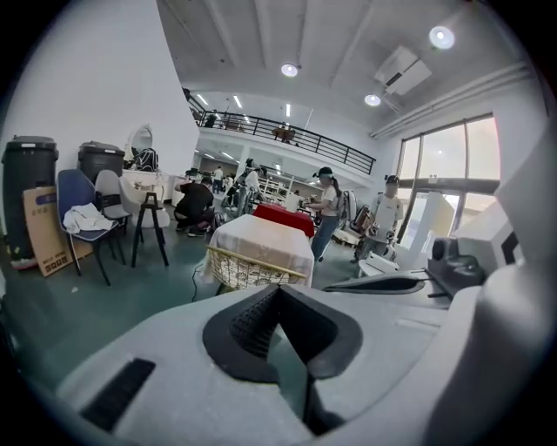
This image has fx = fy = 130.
### Need the farther of point 379,122 and point 195,257 from the camera. Answer in JSON.
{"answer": "point 379,122"}

### what depth is point 362,177 at
In meters, please. Answer in JSON.
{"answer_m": 4.48}

### Tell me the distance from the viewpoint to point 290,101. In meters, please. Answer in JSON.
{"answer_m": 3.86}

